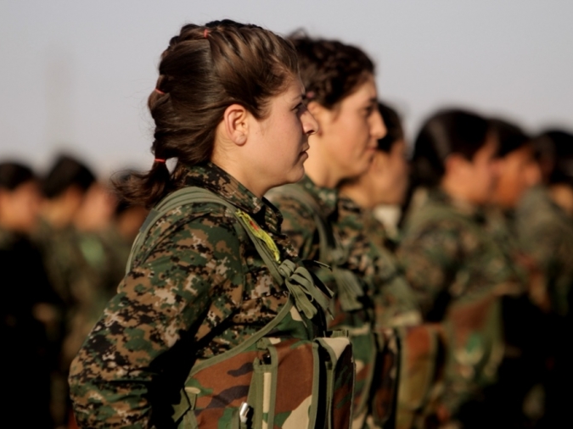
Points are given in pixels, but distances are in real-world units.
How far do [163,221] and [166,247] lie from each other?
180 millimetres

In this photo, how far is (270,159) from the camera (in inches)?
200

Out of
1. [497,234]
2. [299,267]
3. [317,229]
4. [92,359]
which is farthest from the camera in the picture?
[497,234]

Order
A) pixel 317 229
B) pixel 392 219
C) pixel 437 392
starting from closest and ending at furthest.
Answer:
1. pixel 317 229
2. pixel 437 392
3. pixel 392 219

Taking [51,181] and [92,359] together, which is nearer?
[92,359]

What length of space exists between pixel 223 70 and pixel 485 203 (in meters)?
8.55

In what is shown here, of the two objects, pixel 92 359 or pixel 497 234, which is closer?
pixel 92 359

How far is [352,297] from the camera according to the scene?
292 inches

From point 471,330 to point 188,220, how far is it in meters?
6.38

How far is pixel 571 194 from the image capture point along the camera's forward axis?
18.6 metres

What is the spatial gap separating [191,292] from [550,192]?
14.6 metres

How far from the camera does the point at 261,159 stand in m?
5.07

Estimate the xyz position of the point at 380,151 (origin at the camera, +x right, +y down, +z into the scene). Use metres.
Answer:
(0.52, -0.35, 10.61)

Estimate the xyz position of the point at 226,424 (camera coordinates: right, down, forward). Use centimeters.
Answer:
(-15, 51, 465)

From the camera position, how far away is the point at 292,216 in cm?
712

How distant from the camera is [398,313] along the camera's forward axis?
9093mm

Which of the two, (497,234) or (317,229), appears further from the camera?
(497,234)

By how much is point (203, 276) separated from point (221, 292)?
137mm

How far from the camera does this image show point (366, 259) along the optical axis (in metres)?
8.05

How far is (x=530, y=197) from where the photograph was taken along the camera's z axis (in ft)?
59.9

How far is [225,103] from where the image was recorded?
4.92 metres

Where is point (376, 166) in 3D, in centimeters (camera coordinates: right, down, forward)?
(49, -26, 1044)

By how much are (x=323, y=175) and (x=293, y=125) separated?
116 inches
